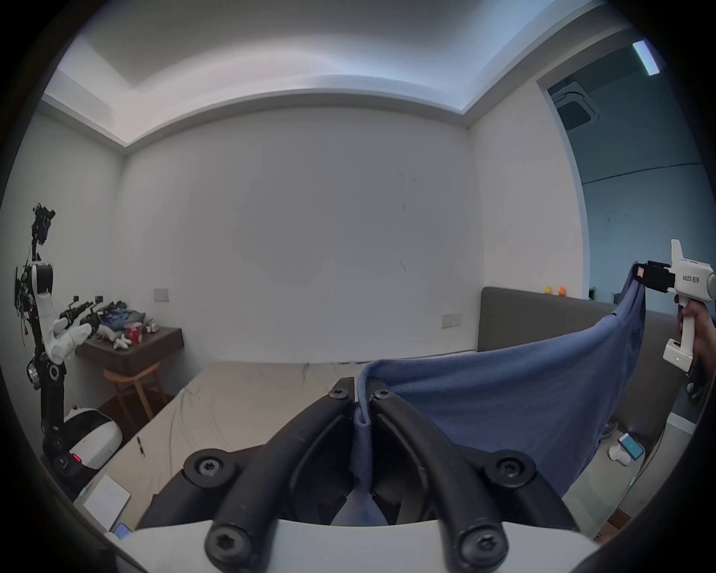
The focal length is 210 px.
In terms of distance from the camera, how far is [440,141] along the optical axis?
131.6cm

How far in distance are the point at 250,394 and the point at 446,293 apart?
138.7cm

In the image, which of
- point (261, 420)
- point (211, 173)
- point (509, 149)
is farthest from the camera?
point (211, 173)

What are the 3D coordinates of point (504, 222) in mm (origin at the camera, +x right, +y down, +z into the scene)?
(996, -442, 1185)

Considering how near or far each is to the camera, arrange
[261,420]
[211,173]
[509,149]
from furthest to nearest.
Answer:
1. [211,173]
2. [509,149]
3. [261,420]

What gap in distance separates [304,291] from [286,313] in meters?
0.184

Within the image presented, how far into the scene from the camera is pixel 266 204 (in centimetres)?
122.1

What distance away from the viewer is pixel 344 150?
49.26 inches

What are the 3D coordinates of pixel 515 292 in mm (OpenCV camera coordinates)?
(972, 31, 1086)

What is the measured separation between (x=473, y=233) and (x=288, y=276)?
4.412 ft

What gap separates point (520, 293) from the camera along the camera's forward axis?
3.409ft

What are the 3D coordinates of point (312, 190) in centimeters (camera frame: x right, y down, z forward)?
(-29.2, -62.7, 125.2)

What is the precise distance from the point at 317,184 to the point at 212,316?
1.136 metres

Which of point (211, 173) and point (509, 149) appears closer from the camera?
point (509, 149)

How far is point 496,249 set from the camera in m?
1.297

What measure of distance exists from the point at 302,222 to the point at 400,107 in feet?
3.845

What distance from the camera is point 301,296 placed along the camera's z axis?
51.17 inches

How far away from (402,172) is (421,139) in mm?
362

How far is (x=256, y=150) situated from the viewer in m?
1.173

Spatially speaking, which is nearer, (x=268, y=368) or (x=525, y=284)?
(x=525, y=284)

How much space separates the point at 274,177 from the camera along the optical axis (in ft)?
3.972

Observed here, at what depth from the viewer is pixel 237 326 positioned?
1257mm

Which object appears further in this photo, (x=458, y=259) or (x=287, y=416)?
(x=458, y=259)
